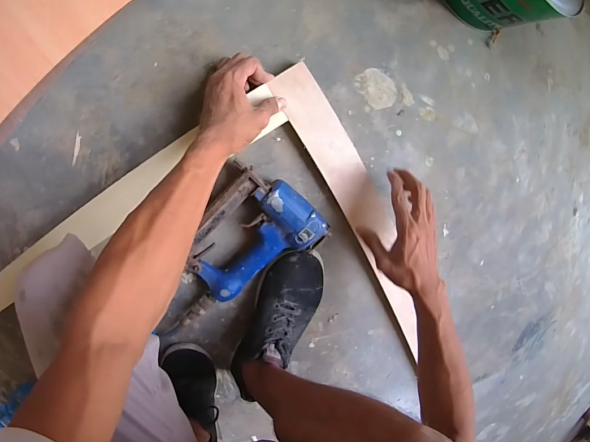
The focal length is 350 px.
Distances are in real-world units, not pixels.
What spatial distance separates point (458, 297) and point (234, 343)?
1.445ft

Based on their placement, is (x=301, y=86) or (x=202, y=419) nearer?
(x=301, y=86)

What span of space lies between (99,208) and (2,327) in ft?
1.248

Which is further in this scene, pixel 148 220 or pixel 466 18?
pixel 466 18

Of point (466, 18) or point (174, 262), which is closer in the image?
point (174, 262)

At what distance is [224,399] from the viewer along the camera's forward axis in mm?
622

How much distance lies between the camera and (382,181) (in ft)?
1.730

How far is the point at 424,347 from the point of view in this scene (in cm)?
42.3

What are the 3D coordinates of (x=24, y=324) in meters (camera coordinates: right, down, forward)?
(-0.292, 0.125, 0.290)

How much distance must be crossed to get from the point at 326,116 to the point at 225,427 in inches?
25.15

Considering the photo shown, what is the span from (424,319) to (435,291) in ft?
0.127

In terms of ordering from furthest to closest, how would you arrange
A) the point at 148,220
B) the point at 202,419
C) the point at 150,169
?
the point at 202,419 → the point at 150,169 → the point at 148,220

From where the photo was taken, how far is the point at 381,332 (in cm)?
62.7

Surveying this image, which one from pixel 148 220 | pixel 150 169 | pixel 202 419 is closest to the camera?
pixel 148 220

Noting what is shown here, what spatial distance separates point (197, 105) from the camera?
0.447 metres

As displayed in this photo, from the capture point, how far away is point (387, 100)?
1.593ft

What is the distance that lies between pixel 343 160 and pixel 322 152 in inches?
1.27

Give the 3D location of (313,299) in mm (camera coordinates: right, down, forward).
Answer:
(31, 122, 537)

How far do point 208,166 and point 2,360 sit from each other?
67.2cm

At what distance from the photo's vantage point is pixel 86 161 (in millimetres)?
436

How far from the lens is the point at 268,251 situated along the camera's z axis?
19.30 inches

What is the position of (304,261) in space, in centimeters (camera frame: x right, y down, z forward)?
(1.5, 5.9, 51.5)

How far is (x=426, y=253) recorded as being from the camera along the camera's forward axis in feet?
1.456
